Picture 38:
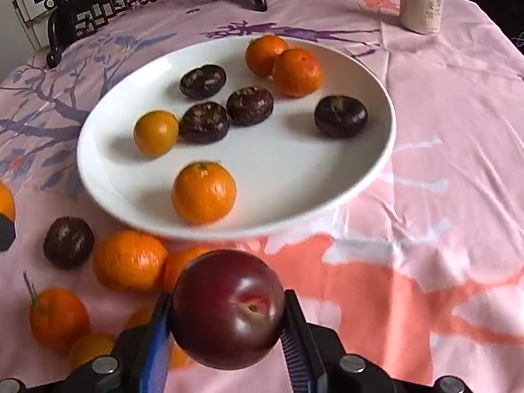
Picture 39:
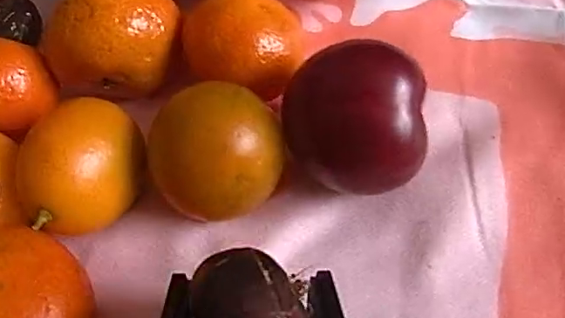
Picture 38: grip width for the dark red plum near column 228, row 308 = 3.5 cm
